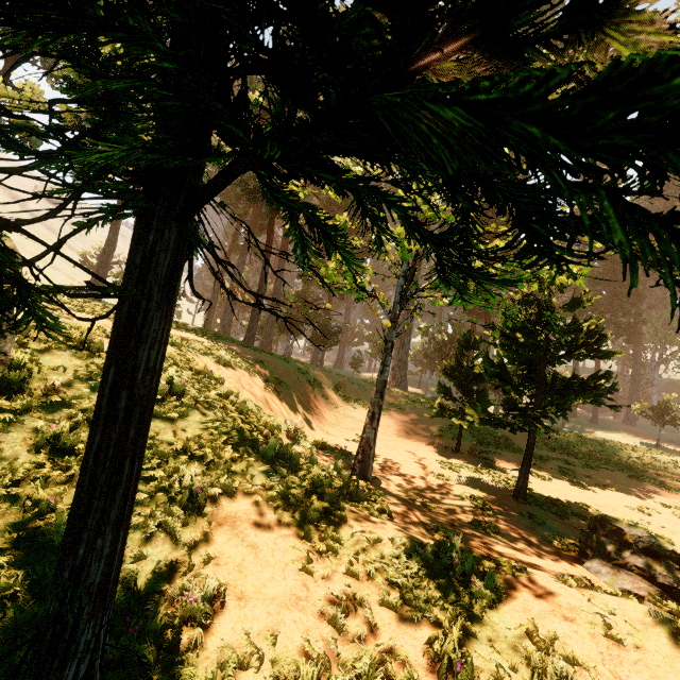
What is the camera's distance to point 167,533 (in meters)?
5.10

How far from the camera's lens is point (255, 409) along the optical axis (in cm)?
1181

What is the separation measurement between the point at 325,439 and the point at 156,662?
11.7 m

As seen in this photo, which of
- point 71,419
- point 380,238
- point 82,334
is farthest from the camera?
point 82,334

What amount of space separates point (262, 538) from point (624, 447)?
30.5 meters

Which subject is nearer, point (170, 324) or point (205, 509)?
point (170, 324)

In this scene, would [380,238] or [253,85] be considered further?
[253,85]

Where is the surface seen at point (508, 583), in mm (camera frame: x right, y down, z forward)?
(2821, 4085, 5695)

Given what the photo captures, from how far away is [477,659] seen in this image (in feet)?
14.2

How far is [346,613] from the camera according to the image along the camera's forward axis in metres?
4.60

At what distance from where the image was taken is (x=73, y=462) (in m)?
5.28

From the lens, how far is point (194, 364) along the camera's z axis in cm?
1045

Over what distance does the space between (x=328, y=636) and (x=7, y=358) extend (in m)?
6.52

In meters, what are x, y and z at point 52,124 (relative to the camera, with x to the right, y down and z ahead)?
(-3.34, -2.50, 3.95)

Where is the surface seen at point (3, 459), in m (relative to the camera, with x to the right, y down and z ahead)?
(-4.83, 1.72, 4.89)

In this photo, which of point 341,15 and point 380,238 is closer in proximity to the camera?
point 380,238

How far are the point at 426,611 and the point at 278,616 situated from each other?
2.09 m

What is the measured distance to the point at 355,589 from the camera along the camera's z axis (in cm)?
511

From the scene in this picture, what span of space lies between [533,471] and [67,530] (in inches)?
718

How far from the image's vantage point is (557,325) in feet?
37.1

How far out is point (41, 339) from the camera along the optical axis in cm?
694

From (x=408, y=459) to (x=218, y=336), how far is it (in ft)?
40.0

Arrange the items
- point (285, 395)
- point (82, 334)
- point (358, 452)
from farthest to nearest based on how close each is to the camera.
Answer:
1. point (285, 395)
2. point (358, 452)
3. point (82, 334)
